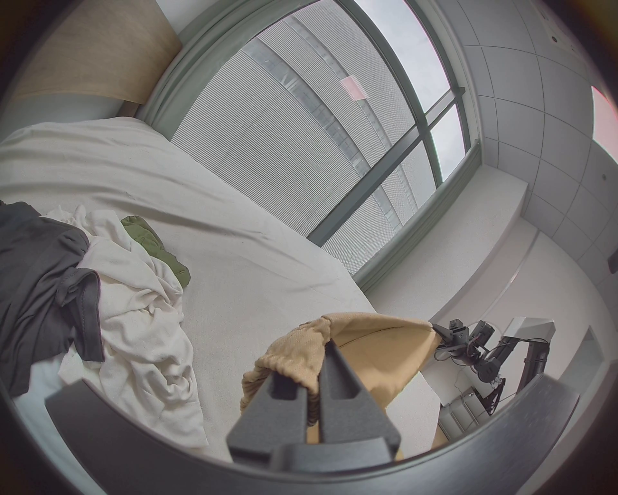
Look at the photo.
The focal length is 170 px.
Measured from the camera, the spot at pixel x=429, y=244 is 6 ft away.
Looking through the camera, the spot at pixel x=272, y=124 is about 3 ft away.
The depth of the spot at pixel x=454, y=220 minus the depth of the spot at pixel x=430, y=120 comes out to 2 ft.
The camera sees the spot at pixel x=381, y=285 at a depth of 7 ft.
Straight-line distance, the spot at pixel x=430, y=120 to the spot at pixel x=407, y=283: 6 ft.
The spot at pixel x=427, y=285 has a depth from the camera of 6 ft.
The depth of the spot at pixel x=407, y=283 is 6 ft.
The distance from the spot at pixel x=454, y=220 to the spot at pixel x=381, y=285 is 4 ft.
